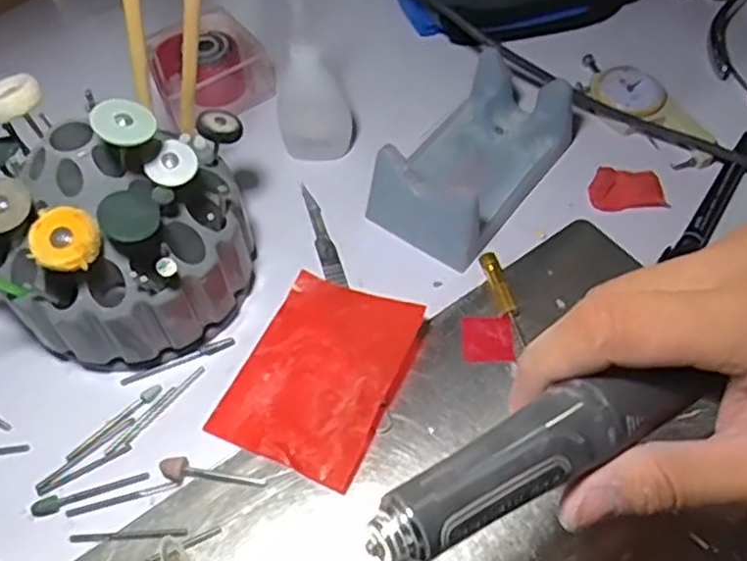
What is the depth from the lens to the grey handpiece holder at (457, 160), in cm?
35.8
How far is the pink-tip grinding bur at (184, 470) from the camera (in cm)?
28.0
